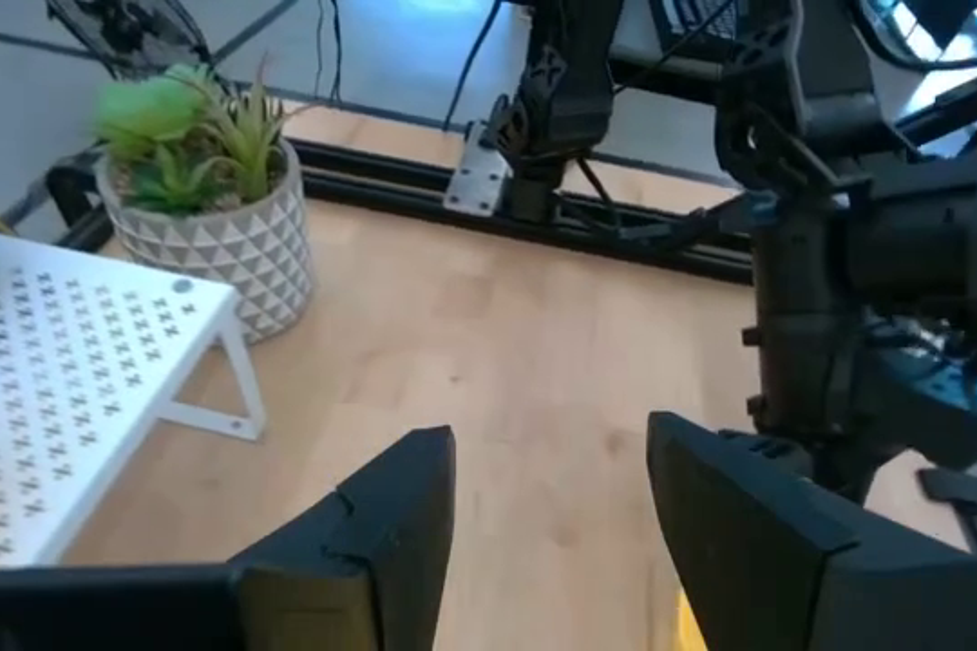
The approach depth from the fingertips to the rack at [53, 380] is about 14.3 centimetres.
The rack at [53, 380] lies to the gripper's left.
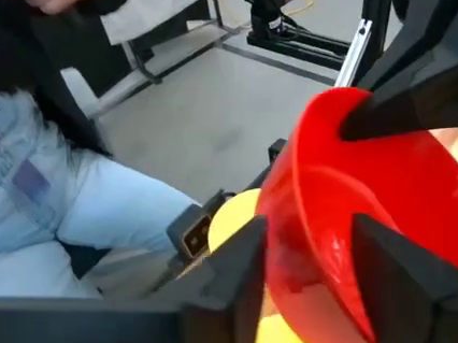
The approach depth from the fingertips to the bowl at [399, 220] is about 6.7 centimetres.
The bowl at [399, 220] lies to the gripper's right.
